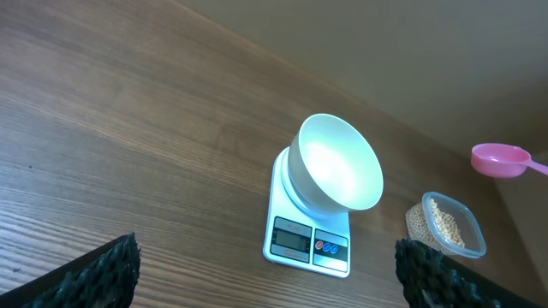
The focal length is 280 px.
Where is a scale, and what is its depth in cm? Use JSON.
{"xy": [306, 236], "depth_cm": 42.3}
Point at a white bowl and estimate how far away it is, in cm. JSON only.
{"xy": [336, 172], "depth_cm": 49.7}
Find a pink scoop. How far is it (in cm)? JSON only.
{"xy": [501, 161], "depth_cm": 42.3}
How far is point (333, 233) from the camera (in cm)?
45.2
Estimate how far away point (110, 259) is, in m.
0.08
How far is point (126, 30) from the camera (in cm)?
47.6
